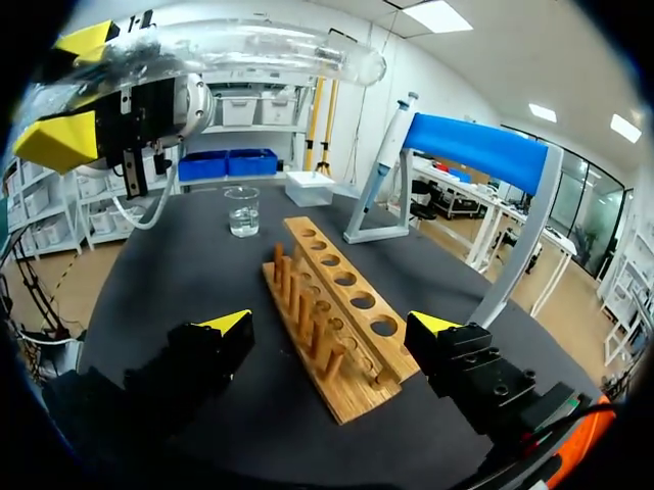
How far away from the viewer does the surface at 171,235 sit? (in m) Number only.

0.36

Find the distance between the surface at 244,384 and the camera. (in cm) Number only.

16

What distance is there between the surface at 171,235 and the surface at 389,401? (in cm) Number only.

47

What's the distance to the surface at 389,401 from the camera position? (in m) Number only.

0.16

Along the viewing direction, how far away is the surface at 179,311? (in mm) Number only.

217

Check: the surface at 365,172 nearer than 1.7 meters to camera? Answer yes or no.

No

